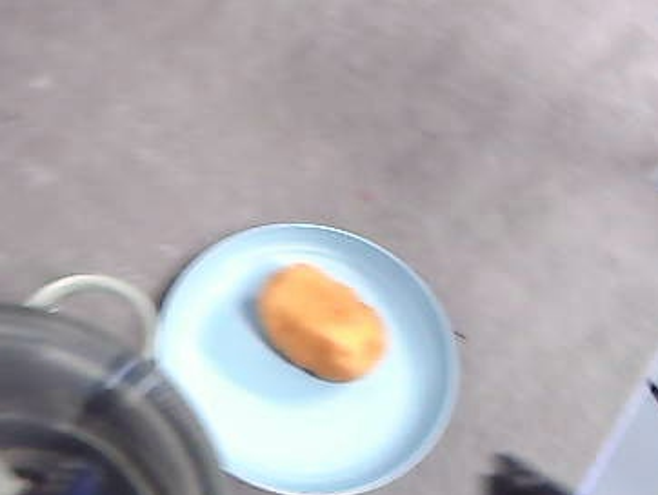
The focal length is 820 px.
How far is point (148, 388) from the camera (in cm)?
40.7
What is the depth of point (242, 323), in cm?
57.6
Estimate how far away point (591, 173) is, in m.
0.697
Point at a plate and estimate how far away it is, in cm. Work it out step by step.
Position in the image: (295, 434)
Edge pixels: (237, 233), (389, 481)
Apparent span = √((389 − 237)² + (481 − 233)²) = 291 px
Physical span ≈ 20.5 cm
Depth = focal length × physical span / apparent span = 820 × 20.5 / 291 = 57.8 cm
